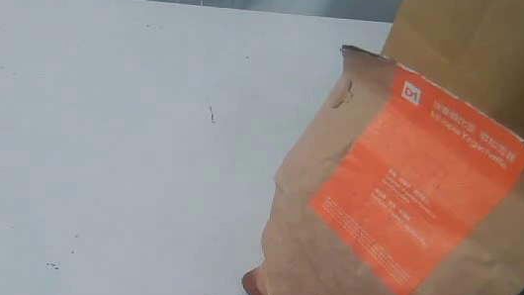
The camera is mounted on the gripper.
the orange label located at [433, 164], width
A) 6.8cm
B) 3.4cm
A) 6.8cm
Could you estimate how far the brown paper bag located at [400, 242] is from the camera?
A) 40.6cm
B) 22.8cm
B) 22.8cm
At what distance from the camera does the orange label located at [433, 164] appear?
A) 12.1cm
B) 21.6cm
B) 21.6cm
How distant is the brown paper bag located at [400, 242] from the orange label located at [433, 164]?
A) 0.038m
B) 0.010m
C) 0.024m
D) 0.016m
A) 0.038m
